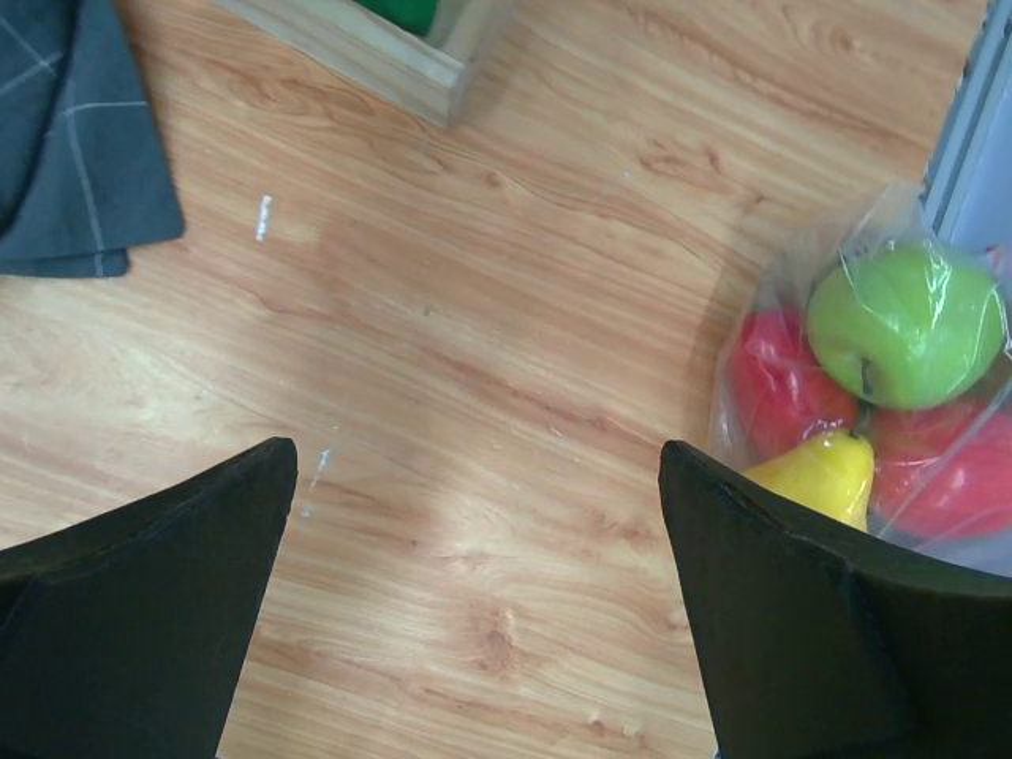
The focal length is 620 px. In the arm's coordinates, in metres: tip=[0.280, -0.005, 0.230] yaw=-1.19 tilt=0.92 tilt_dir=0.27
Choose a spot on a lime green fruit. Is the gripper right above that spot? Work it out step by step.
Lime green fruit: at (905, 323)
Where the gripper would land: (436, 423)
Error right in the picture ≈ 0.191 m
Error up in the picture ≈ 0.046 m
Picture right, in the arm's axes = (cos(yaw), sin(yaw)) = (cos(-1.19), sin(-1.19)) = (0.372, -0.928)
Picture up, in the arm's axes = (-sin(yaw), cos(yaw)) = (0.928, 0.372)
Move = error right × picture right + error up × picture up = 0.191 × (0.372, -0.928) + 0.046 × (0.928, 0.372) = (0.114, -0.160) m
New position = tip + move = (0.280, -0.005) + (0.114, -0.160) = (0.394, -0.165) m
Distance to move = √(0.114² + (-0.160)²) = 0.196 m
Lined up (within 0.02 m)? 0.196 ≥ 0.02, so no
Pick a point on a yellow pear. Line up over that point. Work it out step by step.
Yellow pear: at (824, 475)
Where the gripper would land: (436, 423)
Error right in the picture ≈ 0.185 m
Error up in the picture ≈ -0.022 m
Picture right, in the arm's axes = (cos(yaw), sin(yaw)) = (cos(-1.19), sin(-1.19)) = (0.372, -0.928)
Picture up, in the arm's axes = (-sin(yaw), cos(yaw)) = (0.928, 0.372)
Move = error right × picture right + error up × picture up = 0.185 × (0.372, -0.928) + (-0.022) × (0.928, 0.372) = (0.048, -0.180) m
New position = tip + move = (0.280, -0.005) + (0.048, -0.180) = (0.328, -0.185) m
Distance to move = √(0.048² + (-0.180)²) = 0.186 m
Lined up to begin with (within 0.02 m)? 0.186 ≥ 0.02, so no
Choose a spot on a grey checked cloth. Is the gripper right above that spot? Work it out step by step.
Grey checked cloth: at (86, 181)
Where the gripper would land: (436, 423)
Error right in the picture ≈ -0.187 m
Error up in the picture ≈ 0.129 m
Picture right, in the arm's axes = (cos(yaw), sin(yaw)) = (cos(-1.19), sin(-1.19)) = (0.372, -0.928)
Picture up, in the arm's axes = (-sin(yaw), cos(yaw)) = (0.928, 0.372)
Move = error right × picture right + error up × picture up = -0.187 × (0.372, -0.928) + 0.129 × (0.928, 0.372) = (0.050, 0.222) m
New position = tip + move = (0.280, -0.005) + (0.050, 0.222) = (0.330, 0.217) m
Distance to move = √(0.050² + 0.222²) = 0.228 m
Lined up (within 0.02 m)? 0.228 ≥ 0.02, so no
